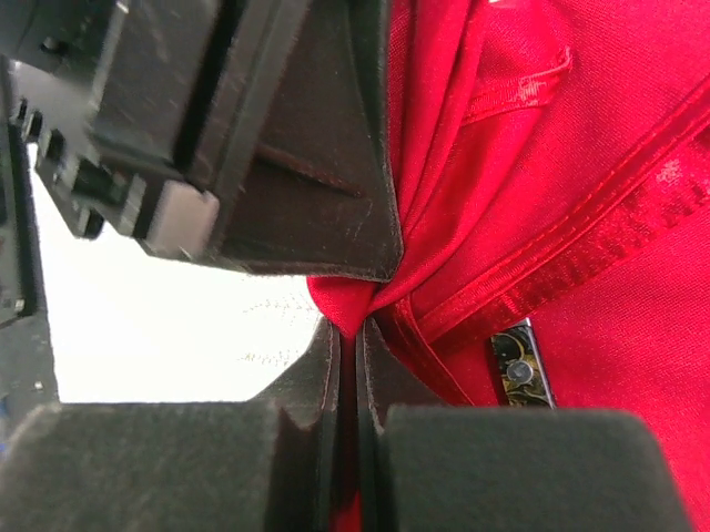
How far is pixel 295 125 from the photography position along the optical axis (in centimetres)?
8.1

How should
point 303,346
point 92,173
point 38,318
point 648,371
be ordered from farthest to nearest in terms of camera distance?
1. point 38,318
2. point 303,346
3. point 648,371
4. point 92,173

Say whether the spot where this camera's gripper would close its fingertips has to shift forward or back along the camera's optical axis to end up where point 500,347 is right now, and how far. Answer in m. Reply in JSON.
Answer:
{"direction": "back", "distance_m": 0.023}

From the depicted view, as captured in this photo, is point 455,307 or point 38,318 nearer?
point 455,307

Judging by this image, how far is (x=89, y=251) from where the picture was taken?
22.8 centimetres

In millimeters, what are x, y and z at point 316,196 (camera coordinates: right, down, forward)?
(-8, -15, 90)

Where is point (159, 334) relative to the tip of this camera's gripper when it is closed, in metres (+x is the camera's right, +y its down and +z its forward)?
(-0.090, 0.010, 0.052)

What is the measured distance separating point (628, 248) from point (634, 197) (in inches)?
0.52

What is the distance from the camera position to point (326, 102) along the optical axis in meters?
0.086

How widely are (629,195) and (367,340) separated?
7.8cm

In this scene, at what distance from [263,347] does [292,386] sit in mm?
90

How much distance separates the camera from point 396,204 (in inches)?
5.13

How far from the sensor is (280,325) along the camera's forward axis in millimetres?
170

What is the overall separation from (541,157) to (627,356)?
5.9cm

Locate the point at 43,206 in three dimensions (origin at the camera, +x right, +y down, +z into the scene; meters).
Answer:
(-0.180, -0.037, 0.249)

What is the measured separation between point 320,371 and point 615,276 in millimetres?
83

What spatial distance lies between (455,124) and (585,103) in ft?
0.116

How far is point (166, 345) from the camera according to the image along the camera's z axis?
19.9cm

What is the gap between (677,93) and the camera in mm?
108

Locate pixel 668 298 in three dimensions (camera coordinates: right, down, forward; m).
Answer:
(0.081, 0.007, 0.112)

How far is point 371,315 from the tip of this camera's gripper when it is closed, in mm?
12

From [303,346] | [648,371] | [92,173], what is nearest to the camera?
[92,173]

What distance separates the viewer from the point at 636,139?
4.43 inches

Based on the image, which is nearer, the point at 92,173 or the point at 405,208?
the point at 92,173

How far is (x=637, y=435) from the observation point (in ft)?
0.108

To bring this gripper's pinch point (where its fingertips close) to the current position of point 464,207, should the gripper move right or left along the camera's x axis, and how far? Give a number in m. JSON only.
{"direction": "right", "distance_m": 0.034}
